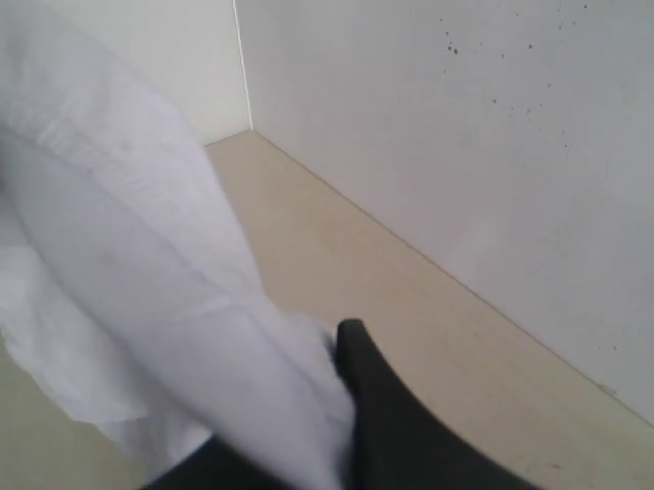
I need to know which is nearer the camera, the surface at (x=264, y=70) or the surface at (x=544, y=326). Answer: The surface at (x=544, y=326).
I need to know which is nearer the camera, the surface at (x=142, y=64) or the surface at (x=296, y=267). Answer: The surface at (x=296, y=267).
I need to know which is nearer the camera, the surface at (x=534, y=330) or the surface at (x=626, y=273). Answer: The surface at (x=626, y=273).
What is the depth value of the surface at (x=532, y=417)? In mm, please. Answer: Roughly 578 mm.
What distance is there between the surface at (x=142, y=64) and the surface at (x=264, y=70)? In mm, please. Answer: Roughly 221 mm.
